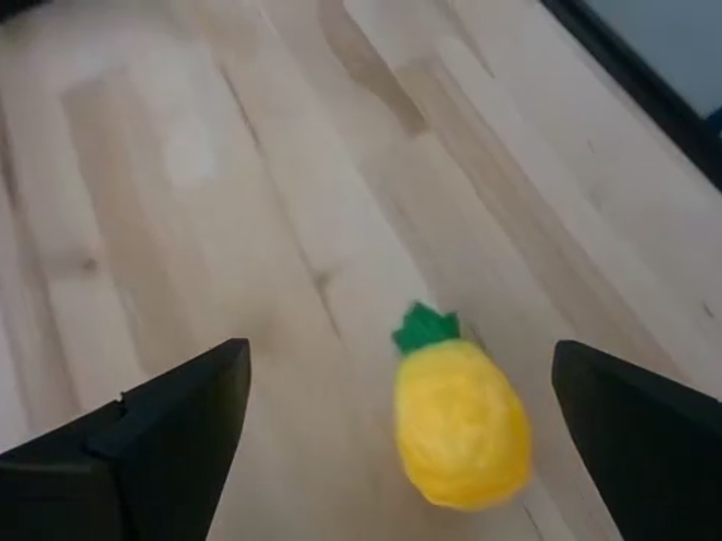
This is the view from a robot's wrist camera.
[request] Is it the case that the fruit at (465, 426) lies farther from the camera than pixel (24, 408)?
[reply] no
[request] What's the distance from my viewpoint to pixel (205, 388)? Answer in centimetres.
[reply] It's about 8.1 centimeters away.
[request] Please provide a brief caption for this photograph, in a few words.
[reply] Toy pineapple between gripper fingers
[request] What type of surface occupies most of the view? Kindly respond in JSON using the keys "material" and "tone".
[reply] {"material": "wood", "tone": "light"}
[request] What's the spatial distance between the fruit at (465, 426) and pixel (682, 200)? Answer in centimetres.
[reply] They're about 17.0 centimeters apart.
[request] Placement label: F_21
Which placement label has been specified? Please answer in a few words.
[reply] F_21
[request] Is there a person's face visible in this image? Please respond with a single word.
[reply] No
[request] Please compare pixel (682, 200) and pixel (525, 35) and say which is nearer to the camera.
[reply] Pixel (682, 200) is closest.
